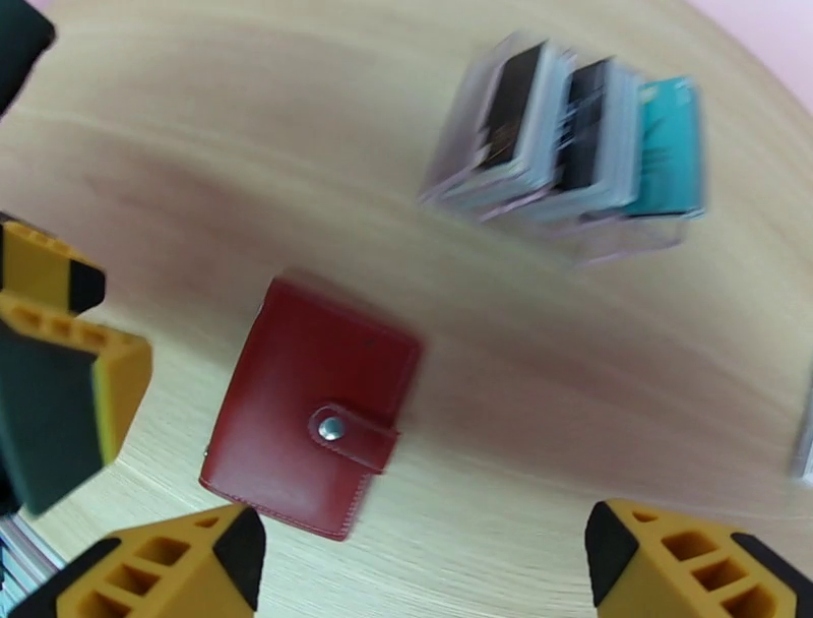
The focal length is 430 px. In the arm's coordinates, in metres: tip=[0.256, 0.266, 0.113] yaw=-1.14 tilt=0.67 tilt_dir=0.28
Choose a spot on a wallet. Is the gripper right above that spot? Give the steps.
Wallet: at (303, 434)
Where the gripper would land: (399, 464)
Gap right in the picture: about -0.044 m
Gap up in the picture: about 0.015 m
Picture right, in the arm's axes = (cos(yaw), sin(yaw)) = (cos(-1.14), sin(-1.14)) = (0.418, -0.909)
Picture up, in the arm's axes = (-sin(yaw), cos(yaw)) = (0.909, 0.418)
Move = gap right * picture right + gap up * picture up = -0.044 * (0.418, -0.909) + 0.015 * (0.909, 0.418) = (-0.005, 0.046) m
New position = tip + move = (0.256, 0.266) + (-0.005, 0.046) = (0.251, 0.312) m
Distance to move = sqrt((-0.005)^2 + 0.046^2) = 0.046 m
Lined up (within 0.02 m)? 0.046 >= 0.02, so no
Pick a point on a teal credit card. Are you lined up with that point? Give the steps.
Teal credit card: at (670, 191)
Where the gripper would land: (399, 464)
Gap right in the picture: about 0.109 m
Gap up in the picture: about 0.112 m
Picture right, in the arm's axes = (cos(yaw), sin(yaw)) = (cos(-1.14), sin(-1.14)) = (0.418, -0.909)
Picture up, in the arm's axes = (-sin(yaw), cos(yaw)) = (0.909, 0.418)
Move = gap right * picture right + gap up * picture up = 0.109 * (0.418, -0.909) + 0.112 * (0.909, 0.418) = (0.147, -0.052) m
New position = tip + move = (0.256, 0.266) + (0.147, -0.052) = (0.403, 0.214) m
Distance to move = sqrt(0.147^2 + (-0.052)^2) = 0.156 m
Lined up (within 0.02 m)? 0.156 >= 0.02, so no
